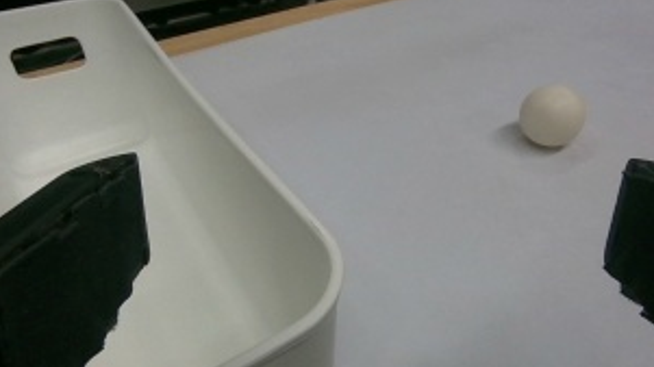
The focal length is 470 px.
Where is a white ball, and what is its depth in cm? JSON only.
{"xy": [550, 116], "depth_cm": 29.3}
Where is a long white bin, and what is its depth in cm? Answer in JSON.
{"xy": [218, 350], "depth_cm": 20.0}
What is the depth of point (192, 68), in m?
0.421
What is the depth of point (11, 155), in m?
0.295
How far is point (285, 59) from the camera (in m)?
0.430
